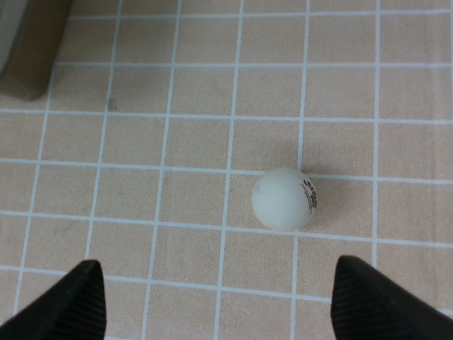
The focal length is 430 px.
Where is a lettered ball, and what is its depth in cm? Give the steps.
Location: (282, 199)
Endpoints: (251, 199), (316, 199)
Apparent size = 316 - 251 = 65 px
Physical size: about 3.8 cm
Depth = focal length * physical size / apparent size = 430 * 3.8 / 65 = 25.1 cm
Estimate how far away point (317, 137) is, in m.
0.289
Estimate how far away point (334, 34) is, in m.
0.301
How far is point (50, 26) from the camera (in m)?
0.309
